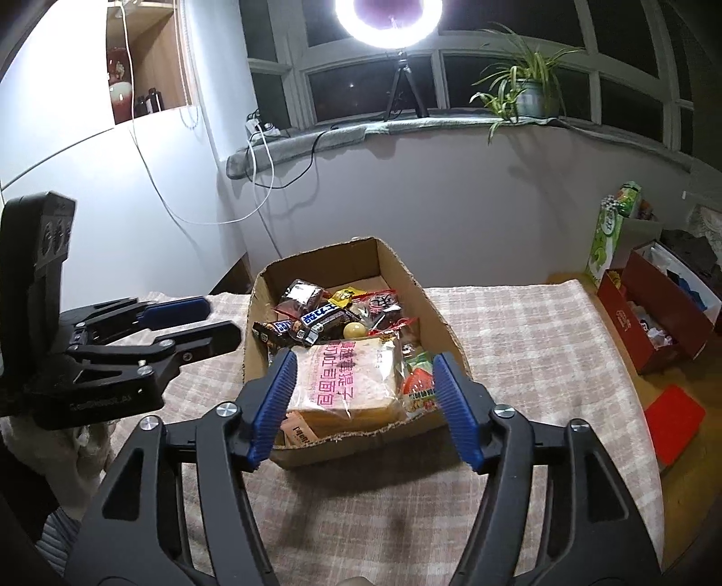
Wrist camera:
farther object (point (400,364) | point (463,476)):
point (400,364)
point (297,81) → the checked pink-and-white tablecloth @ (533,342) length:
147.6 centimetres
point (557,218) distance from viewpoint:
60.7 centimetres
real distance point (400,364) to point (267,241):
71.9 centimetres
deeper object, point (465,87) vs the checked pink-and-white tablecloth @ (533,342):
point (465,87)
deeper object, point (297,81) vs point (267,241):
point (297,81)
